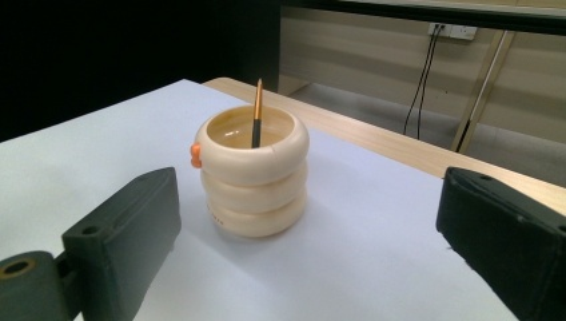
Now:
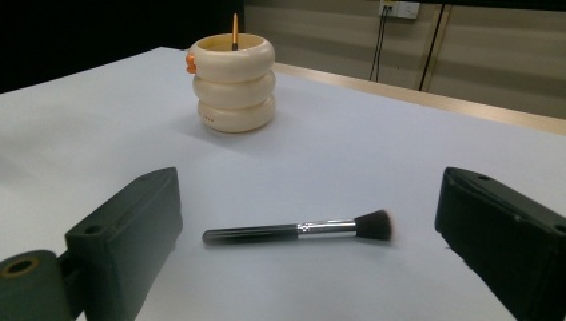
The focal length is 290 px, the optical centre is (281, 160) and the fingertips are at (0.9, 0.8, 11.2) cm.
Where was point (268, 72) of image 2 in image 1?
[299, 169]
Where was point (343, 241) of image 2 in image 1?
out of view
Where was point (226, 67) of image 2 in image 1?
[242, 169]
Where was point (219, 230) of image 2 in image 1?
out of view
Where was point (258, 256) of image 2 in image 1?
out of view
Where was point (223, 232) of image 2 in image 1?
out of view
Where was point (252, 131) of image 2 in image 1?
[275, 236]
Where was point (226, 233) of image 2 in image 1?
out of view
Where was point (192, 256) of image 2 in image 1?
out of view
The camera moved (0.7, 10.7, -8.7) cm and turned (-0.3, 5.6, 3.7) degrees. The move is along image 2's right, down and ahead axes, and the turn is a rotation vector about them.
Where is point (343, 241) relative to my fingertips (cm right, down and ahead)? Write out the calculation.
In image 1: out of view, so can't triangulate
Estimated depth ≈ 22.7 cm
Right of the camera = (x − centre x) × depth / focal length = (343 − 281) × 22.7 / 290 = 4.9 cm
Down from the camera = (y − centre y) × depth / focal length = (241 − 160) × 22.7 / 290 = 6.3 cm
From the fingertips = (right, down, depth) − fingertips = (4.9, 6.3, 22.7) − (0.9, 0.8, 11.2) = (4.0, 5.5, 11.5) cm
Between the fingers? no
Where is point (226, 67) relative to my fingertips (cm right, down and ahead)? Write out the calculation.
In image 1: (242, 169)
Lens distortion: small
Corrected for the turn = (242, 169) rotated by (0.3, -5.6, -3.7) degrees = (213, 171)
Parallax in y = 171 − 67 = 104 px
Pixels from centre = 171 − 160 = 11 px
Depth = (focal length × move down − pixels from centre × move ahead) / parallax = (290 × 10.7 − 11 × (-8.7)) / 104 = (3103 − (-95.7)) / 104 = 3198.7 / 104 = 30.8 cm
Right of the camera = (x − centre x) × depth / focal length = (226 − 281) × 30.8 / 290 = -5.8 cm
Down from the camera = (y − centre y) × depth / focal length = (67 − 160) × 30.8 / 290 = -9.9 cm
From the fingertips = (right, down, depth) − fingertips = (-5.8, -9.9, 30.8) − (0.9, 0.8, 11.2) = (-6.7, -10.7, 19.6) cm
Between the fingers? no
